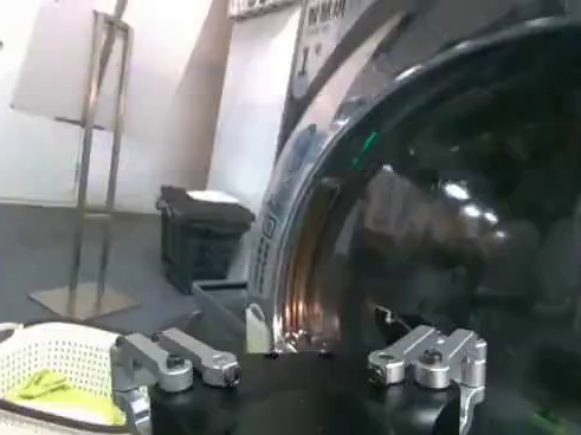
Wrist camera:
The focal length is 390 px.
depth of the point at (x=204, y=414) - 11.2 cm
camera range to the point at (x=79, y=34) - 125.7 cm
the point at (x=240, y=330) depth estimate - 105.3 cm
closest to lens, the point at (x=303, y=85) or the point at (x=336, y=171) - The point at (x=336, y=171)
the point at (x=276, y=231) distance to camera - 39.0 cm
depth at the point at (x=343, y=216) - 40.6 cm
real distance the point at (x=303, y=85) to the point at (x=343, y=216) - 15.5 cm
